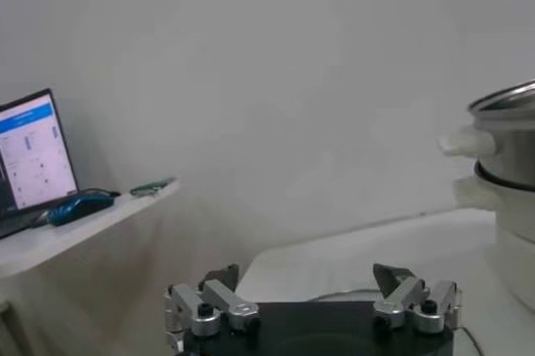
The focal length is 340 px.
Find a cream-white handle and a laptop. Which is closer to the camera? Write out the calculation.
Cream-white handle: at (468, 142), depth ~ 33.8 cm
Laptop: at (15, 174), depth ~ 74.4 cm
Compare the depths: 33.8 < 74.4
Closer: cream-white handle
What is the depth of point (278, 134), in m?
0.704
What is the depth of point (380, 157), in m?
0.674
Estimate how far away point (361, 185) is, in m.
0.698
